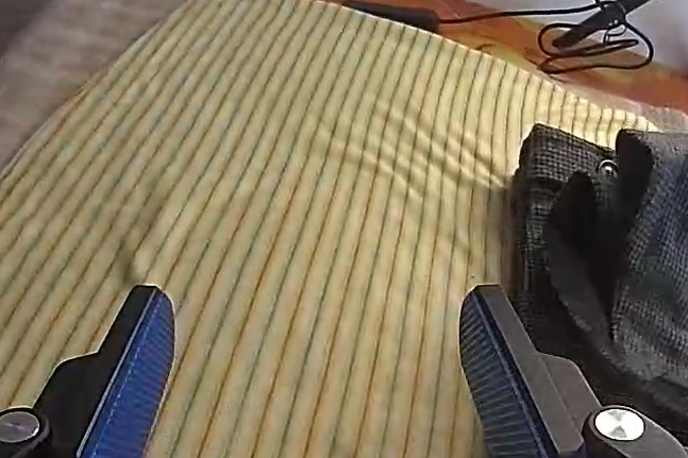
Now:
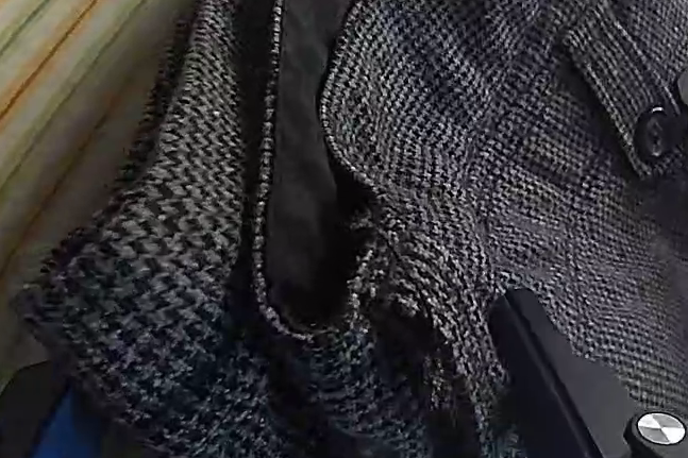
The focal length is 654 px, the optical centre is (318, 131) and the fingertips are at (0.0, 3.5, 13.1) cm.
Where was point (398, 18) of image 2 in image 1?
[636, 326]
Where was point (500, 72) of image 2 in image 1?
out of view
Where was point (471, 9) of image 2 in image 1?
[670, 299]
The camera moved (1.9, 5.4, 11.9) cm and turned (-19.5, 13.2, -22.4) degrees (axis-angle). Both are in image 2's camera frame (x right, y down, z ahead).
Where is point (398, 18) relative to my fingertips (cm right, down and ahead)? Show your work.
Same point in image 1: (636, 326)
Lens distortion: too large to triangulate
Depth ≈ 15.3 cm
Right of the camera = (x − centre x) × depth ÷ focal length = (398 − 318) × 15.3 ÷ 654 = 1.9 cm
Down from the camera = (y − centre y) × depth ÷ focal length = (18 − 131) × 15.3 ÷ 654 = -2.6 cm
From the fingertips = (right, down, depth) − fingertips = (1.9, -2.6, 15.3) − (0.0, 3.5, 13.1) = (1.9, -6.1, 2.2) cm
Between the fingers? no
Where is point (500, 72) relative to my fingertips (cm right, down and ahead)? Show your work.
Same point in image 1: out of view, so can't triangulate
Depth ≈ 16.4 cm
Right of the camera = (x − centre x) × depth ÷ focal length = (500 − 318) × 16.4 ÷ 654 = 4.6 cm
Down from the camera = (y − centre y) × depth ÷ focal length = (72 − 131) × 16.4 ÷ 654 = -1.5 cm
From the fingertips = (right, down, depth) − fingertips = (4.6, -1.5, 16.4) − (0.0, 3.5, 13.1) = (4.6, -5.0, 3.3) cm
Between the fingers? no
